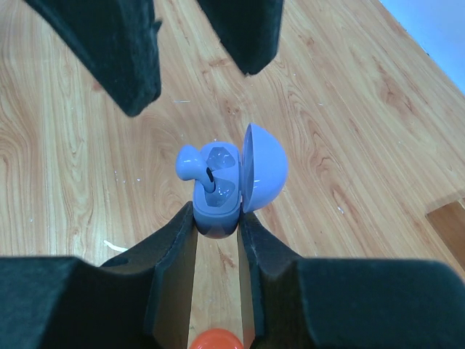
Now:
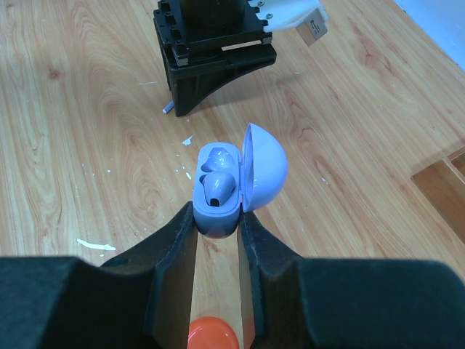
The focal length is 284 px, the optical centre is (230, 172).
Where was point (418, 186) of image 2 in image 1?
[432, 224]
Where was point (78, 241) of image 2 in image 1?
[105, 242]
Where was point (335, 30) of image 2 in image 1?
[359, 67]
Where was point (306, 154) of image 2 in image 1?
[324, 182]
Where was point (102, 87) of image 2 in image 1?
hidden
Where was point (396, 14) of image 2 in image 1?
[419, 56]
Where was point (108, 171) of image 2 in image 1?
[138, 180]
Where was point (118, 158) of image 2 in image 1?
[147, 169]
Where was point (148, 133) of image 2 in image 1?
[177, 148]
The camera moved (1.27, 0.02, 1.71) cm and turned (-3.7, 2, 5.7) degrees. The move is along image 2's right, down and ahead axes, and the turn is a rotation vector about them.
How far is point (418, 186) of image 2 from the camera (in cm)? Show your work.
Same point in image 1: (432, 224)
Lens distortion: small
Corrected for the turn = (432, 224) rotated by (3.7, -2, -5.7) degrees = (419, 185)
Parallax in x = 419 − 418 = 1 px, too small to triangulate
Depth ≈ 33.6 cm
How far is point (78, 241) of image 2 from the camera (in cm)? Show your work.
Same point in image 1: (105, 242)
Lens distortion: small
Corrected for the turn = (105, 242) rotated by (3.7, -2, -5.7) degrees = (102, 236)
Parallax in x = 102 − 78 = 24 px
Pixels from centre = 102 − 230 = -128 px
Depth = (focal length × move right − pixels from centre × move ahead) / parallax = (284 × 1.27 − (-128) × 1.71) / 24 = (360.68 − (-218.88)) / 24 = 579.56 / 24 = 24.1 cm
